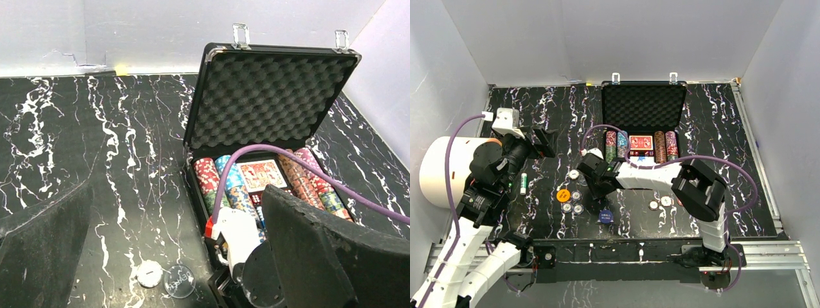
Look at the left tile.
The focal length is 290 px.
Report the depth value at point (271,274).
Approximately 246 mm.
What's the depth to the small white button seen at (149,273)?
Roughly 425 mm.
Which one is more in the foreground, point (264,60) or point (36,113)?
Closer: point (264,60)
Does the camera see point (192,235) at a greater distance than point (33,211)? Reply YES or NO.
YES
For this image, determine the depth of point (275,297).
It's about 237 mm away.
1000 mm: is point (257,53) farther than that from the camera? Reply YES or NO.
NO
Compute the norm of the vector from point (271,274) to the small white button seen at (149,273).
Best guess: 241 mm.
